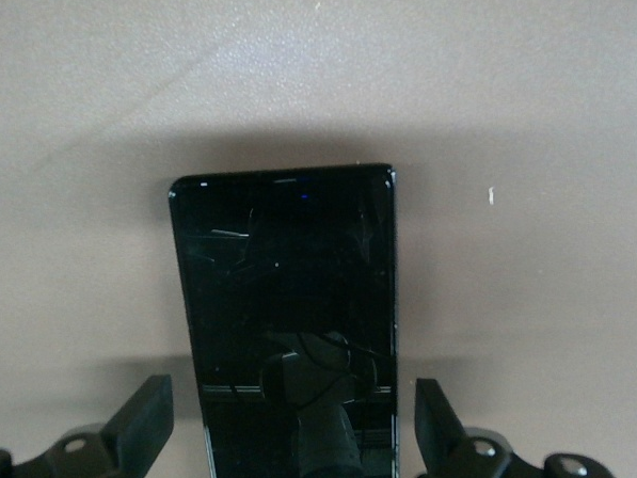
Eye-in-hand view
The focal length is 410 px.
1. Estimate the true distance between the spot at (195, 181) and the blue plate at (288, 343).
blue plate not found
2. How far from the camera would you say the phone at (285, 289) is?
5.1 in
